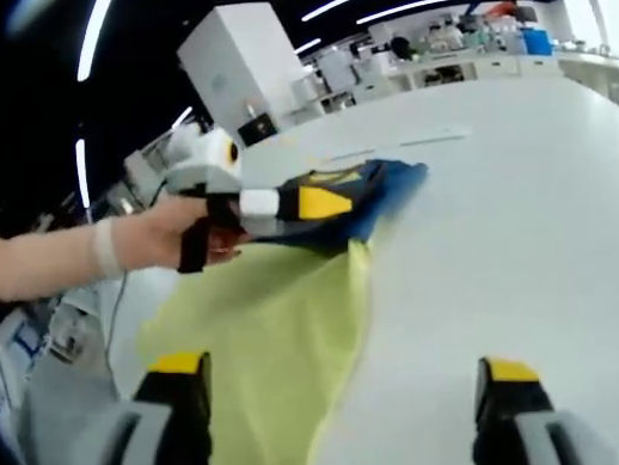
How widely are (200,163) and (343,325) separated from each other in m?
0.186

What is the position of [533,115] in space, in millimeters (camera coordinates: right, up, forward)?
(384, 217, 273)

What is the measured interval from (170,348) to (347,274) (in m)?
0.241

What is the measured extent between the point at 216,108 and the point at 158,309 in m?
3.233

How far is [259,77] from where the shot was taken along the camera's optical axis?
8.133 feet

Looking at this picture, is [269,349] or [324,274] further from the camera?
[324,274]

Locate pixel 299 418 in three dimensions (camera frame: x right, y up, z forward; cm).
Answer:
(-1.0, -11.6, 12.6)

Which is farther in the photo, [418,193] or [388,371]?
[418,193]

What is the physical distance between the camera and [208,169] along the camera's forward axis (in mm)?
214

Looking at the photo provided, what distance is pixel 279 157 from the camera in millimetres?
714

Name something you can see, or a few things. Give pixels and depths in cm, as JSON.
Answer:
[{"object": "yellow-green sheet", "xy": [269, 352], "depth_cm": 18.2}, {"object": "large white table", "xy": [544, 232], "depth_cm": 13.0}, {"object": "blue garment", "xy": [371, 190], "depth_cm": 26.7}, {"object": "strip", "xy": [404, 141], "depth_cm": 39.3}]

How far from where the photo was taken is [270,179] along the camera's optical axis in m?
0.563

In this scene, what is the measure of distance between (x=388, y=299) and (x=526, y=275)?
10.3cm

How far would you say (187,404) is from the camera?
0.205 ft

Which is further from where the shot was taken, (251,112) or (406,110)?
(251,112)

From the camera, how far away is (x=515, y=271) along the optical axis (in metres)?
0.126

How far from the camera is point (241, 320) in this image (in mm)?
229

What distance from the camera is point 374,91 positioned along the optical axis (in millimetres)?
2038
